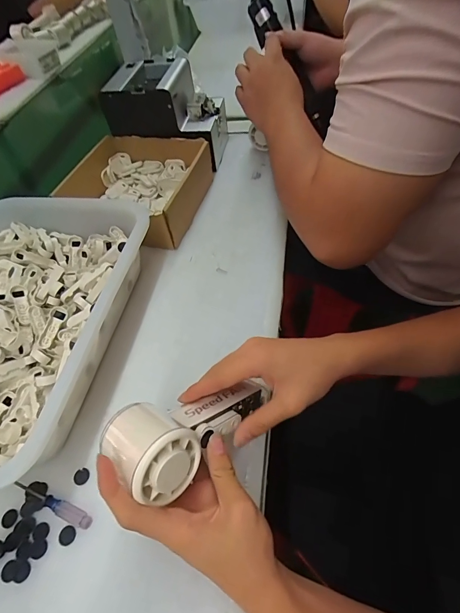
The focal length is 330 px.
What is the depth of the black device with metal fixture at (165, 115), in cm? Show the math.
Opposite edges: (103, 112), (226, 113)
Physical size ≈ 22.1 cm
Apparent size = √((226 - 103)² + (113 - 112)²) = 123 px
Distance from the camera = focal length · physical size / apparent size = 330 · 22.1 / 123 = 59.3 cm
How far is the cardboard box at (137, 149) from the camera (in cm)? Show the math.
Opposite edges: (75, 168), (189, 228)
Physical size ≈ 21.2 cm
Apparent size = √((189 - 75)² + (228 - 168)²) = 129 px
Distance from the camera = focal length · physical size / apparent size = 330 · 21.2 / 129 = 54.2 cm
